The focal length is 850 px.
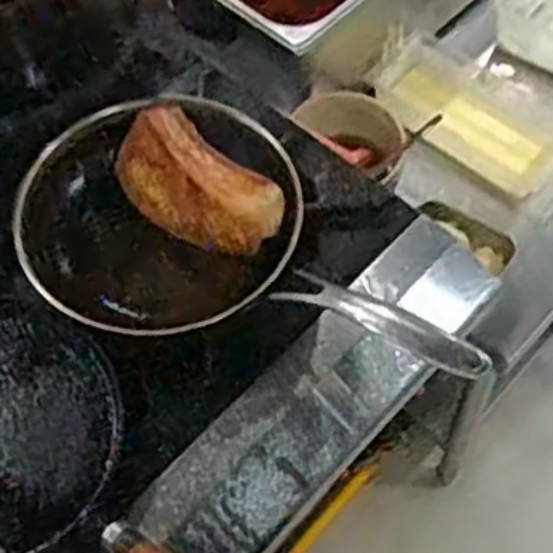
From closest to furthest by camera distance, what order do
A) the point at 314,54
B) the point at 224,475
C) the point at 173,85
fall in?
the point at 224,475 < the point at 173,85 < the point at 314,54

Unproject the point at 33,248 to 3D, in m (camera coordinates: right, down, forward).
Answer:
(-0.207, -0.021, 0.759)

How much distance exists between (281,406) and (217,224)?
0.559 feet

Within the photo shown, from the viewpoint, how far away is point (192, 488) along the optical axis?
0.705m

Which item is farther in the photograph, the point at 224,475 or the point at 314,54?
the point at 314,54

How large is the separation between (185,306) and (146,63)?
0.276m

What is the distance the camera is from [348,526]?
132.4 cm

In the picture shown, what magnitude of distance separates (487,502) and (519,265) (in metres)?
0.537

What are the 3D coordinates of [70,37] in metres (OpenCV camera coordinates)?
(-0.188, -0.215, 0.845)

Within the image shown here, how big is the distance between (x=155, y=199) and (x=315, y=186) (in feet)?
0.522

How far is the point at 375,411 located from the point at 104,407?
239 millimetres

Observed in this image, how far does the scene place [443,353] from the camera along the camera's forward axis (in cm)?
64.5

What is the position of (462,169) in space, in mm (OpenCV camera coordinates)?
(235, -132, 1086)

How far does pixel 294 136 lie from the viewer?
2.975ft

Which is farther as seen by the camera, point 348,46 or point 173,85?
point 348,46

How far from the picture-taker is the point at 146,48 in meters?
0.914

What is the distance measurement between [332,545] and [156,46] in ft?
2.600

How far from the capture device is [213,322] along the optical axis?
2.493ft

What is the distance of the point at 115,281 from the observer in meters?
0.777

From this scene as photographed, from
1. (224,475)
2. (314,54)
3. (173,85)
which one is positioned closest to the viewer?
(224,475)

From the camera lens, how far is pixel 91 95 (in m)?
0.862

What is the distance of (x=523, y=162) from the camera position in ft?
3.635
